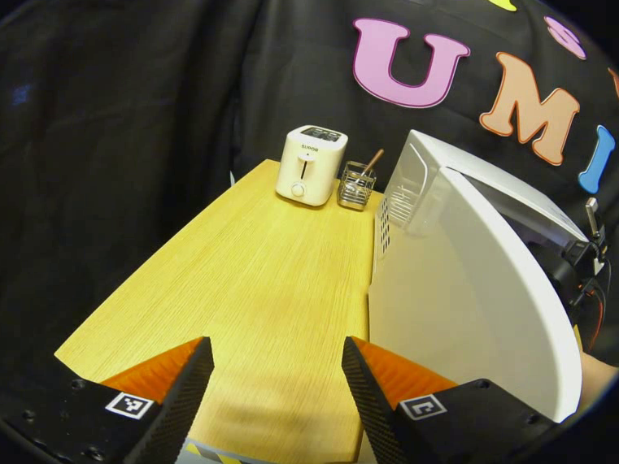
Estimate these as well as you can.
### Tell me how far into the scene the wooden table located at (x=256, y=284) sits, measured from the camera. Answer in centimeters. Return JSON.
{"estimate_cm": 35.5}

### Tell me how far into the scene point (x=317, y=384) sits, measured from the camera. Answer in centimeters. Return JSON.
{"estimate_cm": 25.0}

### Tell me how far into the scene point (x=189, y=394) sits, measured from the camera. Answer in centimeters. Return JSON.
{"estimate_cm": 8.4}

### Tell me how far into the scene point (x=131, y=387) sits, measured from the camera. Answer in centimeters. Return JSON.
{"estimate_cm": 6.7}

